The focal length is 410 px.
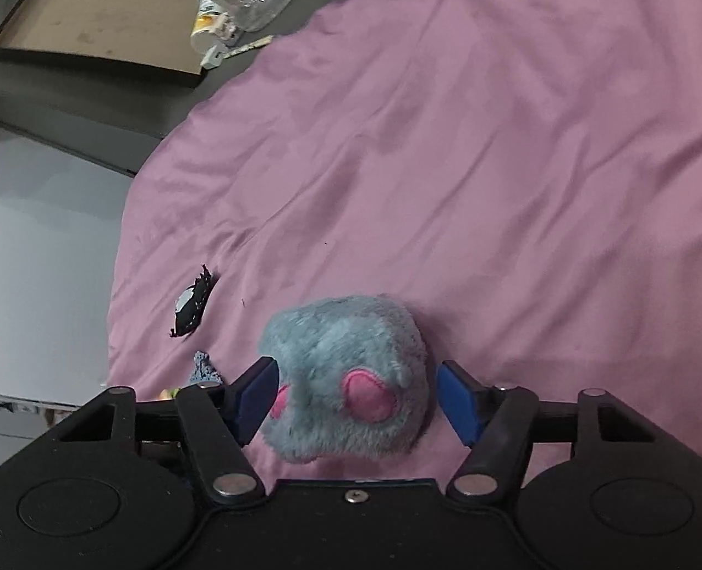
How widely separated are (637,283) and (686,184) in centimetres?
4.8

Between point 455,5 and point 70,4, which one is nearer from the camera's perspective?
point 455,5

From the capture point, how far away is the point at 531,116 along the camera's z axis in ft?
0.576

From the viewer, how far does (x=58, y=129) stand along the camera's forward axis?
109.4 centimetres

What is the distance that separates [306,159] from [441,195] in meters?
0.120

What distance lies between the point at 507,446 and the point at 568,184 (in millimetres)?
134

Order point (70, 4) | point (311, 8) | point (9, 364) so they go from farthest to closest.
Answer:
point (9, 364) → point (70, 4) → point (311, 8)

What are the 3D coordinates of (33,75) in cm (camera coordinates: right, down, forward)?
(-51.0, -32.6, 44.2)

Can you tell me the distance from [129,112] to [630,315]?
67.8cm

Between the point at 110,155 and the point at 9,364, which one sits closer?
the point at 9,364

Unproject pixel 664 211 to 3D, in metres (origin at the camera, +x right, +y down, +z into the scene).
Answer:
(0.127, -0.028, 0.128)

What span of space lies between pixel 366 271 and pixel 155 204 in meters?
0.341

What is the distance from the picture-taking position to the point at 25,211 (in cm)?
106.6

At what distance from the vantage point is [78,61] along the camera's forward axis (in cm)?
46.6

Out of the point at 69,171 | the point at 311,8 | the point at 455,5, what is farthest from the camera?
the point at 69,171

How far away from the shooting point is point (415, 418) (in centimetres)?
16.0

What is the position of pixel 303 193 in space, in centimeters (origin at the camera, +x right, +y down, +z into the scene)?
(-3.2, -6.2, 27.0)

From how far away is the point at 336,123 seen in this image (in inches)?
10.49

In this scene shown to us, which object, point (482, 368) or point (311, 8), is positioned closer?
point (482, 368)

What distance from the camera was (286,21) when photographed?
16.28 inches

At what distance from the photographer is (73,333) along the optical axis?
1.170m

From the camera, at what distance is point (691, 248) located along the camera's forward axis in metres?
0.119

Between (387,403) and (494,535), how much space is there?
10.3 cm
